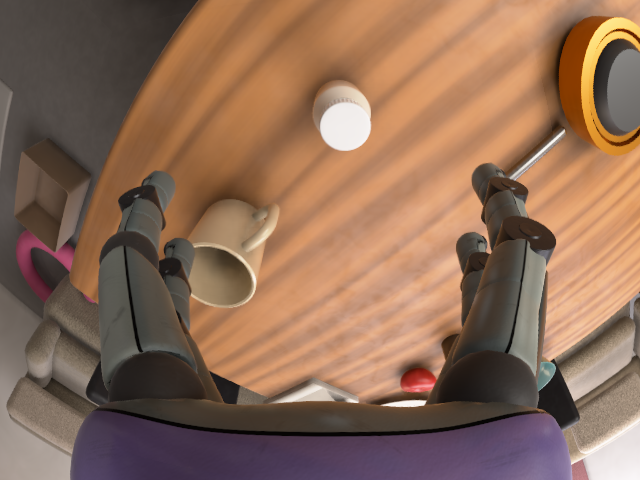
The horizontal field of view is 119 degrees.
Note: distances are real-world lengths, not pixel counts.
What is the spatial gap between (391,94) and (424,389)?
505mm

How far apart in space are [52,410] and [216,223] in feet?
5.967

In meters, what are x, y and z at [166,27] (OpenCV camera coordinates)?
(-0.534, -0.740, 0.797)

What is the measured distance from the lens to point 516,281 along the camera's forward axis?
5.6 cm

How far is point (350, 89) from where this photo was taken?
0.211 meters

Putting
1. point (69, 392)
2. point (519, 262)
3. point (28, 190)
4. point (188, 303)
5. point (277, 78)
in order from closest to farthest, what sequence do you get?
point (519, 262) → point (188, 303) → point (277, 78) → point (28, 190) → point (69, 392)

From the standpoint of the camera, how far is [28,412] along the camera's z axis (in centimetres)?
91.2

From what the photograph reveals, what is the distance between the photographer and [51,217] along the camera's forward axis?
1.224m

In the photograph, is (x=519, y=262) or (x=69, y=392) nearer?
(x=519, y=262)

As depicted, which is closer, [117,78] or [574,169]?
[574,169]

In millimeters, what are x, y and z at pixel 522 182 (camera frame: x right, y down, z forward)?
(245, -69, 311)

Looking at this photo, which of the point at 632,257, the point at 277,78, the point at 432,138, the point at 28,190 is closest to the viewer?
the point at 277,78

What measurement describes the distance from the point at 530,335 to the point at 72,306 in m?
1.919

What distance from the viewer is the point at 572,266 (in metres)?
0.387

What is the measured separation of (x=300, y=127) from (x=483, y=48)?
0.203m

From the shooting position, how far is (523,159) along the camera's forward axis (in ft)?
0.942

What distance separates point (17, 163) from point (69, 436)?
4.923 feet

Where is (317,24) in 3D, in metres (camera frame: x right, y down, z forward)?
(-0.002, -0.194, 0.229)

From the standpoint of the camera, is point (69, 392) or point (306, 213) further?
point (69, 392)

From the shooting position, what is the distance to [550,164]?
295 millimetres

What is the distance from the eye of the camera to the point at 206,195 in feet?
1.087

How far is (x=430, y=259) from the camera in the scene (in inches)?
14.93

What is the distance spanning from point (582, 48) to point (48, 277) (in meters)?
2.541
